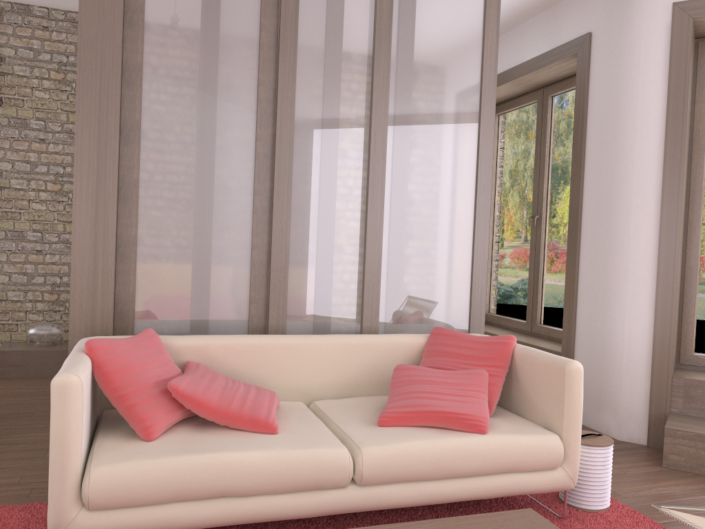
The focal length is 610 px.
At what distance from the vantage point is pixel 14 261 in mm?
5452

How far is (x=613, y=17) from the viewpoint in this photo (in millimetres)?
4297

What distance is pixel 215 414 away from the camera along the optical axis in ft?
8.25

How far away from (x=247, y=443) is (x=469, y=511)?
45.6 inches

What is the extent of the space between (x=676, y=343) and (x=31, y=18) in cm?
587

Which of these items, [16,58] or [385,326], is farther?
[16,58]

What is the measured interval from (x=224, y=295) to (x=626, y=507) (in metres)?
2.31

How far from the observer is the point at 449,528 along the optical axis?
1848 millimetres

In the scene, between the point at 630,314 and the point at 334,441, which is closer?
the point at 334,441

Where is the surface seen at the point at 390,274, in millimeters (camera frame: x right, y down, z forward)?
(223, 58, 3563)

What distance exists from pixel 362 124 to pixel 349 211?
19.9 inches

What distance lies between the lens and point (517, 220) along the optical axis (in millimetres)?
5914

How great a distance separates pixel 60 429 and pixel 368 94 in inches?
93.6

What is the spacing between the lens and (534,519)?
6.35 feet

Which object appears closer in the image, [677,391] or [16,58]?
[677,391]

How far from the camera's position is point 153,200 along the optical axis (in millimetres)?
3213

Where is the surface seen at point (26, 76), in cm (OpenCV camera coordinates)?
(-289, -167, 542)

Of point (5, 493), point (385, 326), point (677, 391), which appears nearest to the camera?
point (5, 493)

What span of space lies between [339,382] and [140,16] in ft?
7.08

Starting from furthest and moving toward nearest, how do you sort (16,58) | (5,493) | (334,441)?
1. (16,58)
2. (5,493)
3. (334,441)

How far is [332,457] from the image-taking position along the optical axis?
2374mm

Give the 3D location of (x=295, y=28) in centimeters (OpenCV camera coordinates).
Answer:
(-31, -130, 336)

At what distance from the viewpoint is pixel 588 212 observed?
4470 millimetres
